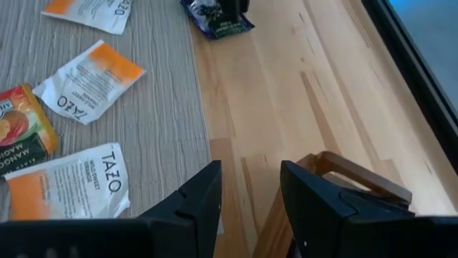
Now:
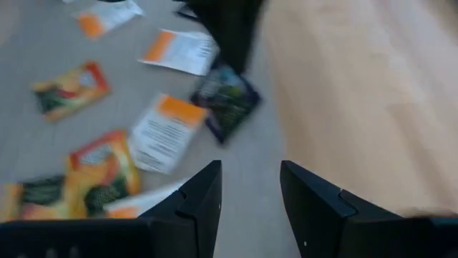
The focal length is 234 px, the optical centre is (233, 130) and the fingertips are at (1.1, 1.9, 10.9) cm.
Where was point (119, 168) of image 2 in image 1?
[26, 126]
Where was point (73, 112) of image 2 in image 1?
out of view
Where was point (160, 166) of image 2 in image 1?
[80, 115]
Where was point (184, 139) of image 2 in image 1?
[111, 92]
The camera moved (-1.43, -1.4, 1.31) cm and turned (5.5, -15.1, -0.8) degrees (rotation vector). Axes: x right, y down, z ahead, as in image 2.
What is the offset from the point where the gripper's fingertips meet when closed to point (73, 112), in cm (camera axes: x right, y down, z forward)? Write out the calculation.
In image 1: out of view, so can't triangulate
Estimated depth: about 25.9 cm
Right of the camera: about -17.9 cm
Down from the camera: about -2.0 cm
Offset = (right, down, depth) - fingertips = (-17.9, -2.0, 25.9) - (1.1, 1.9, 10.9) = (-19.0, -3.9, 15.0) cm
Between the fingers? no
